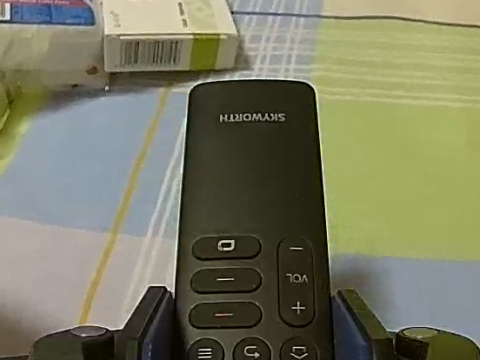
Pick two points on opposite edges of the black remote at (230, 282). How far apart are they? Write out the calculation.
Actual size ≈ 3.4 cm
Opposite edges: (176, 282), (328, 282)
Size in the image = 328 - 176 = 152 px
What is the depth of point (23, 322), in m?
0.250
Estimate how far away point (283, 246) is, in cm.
15.0
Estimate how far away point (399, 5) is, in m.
0.389
